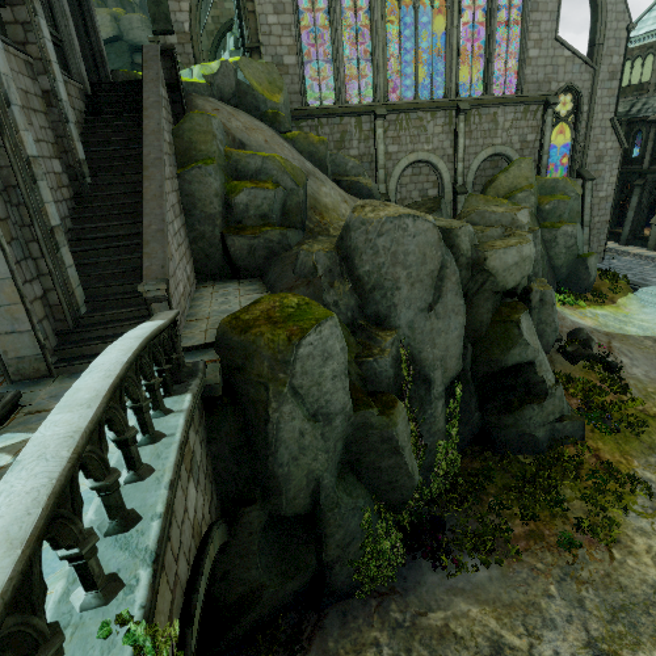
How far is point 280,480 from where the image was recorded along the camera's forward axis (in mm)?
7795

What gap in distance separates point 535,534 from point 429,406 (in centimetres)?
439

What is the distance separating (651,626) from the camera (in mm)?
8625

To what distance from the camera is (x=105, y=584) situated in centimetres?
305

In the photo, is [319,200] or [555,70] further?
[555,70]

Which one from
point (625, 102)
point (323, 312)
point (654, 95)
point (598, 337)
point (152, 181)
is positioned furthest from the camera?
point (625, 102)

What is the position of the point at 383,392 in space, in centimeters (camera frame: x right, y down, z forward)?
(137, 159, 1009)

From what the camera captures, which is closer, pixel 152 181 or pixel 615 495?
pixel 152 181

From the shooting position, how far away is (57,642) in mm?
2284

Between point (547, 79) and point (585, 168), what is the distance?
6144 millimetres

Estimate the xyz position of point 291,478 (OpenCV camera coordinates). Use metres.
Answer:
(-0.68, 2.88, 7.96)

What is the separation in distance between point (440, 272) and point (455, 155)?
17.0m

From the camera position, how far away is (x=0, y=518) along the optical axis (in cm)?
225

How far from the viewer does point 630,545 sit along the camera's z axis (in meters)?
10.3

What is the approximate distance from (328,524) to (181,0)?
76.7ft

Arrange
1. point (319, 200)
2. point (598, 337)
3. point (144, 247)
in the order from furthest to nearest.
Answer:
1. point (598, 337)
2. point (319, 200)
3. point (144, 247)

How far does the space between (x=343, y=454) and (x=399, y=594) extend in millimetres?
3889

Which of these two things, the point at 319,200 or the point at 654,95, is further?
the point at 654,95

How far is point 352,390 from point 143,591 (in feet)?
22.7

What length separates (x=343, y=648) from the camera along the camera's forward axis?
8.82m

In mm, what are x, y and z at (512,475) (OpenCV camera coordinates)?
(5738, 4599, 12735)

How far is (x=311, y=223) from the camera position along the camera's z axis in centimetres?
1579

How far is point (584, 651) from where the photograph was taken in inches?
327
